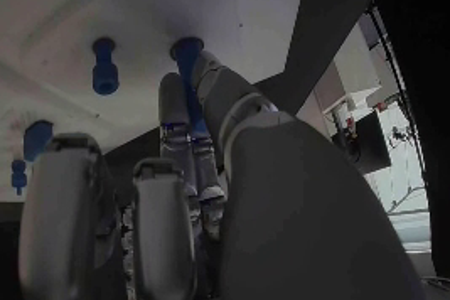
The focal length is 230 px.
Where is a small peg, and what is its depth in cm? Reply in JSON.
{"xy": [107, 63], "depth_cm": 9.5}
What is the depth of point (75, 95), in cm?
12.0
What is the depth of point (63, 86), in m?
0.108
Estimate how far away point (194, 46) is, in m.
0.128
